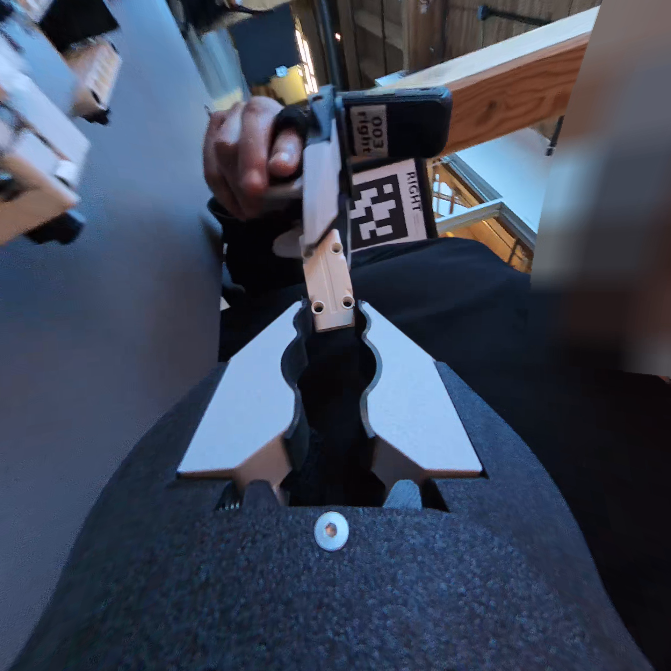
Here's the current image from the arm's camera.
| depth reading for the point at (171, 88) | 13.7 inches |
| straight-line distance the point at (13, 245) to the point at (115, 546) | 5.7 inches |
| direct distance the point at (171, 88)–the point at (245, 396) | 17.8 inches |
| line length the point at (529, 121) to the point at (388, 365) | 43.7 inches |
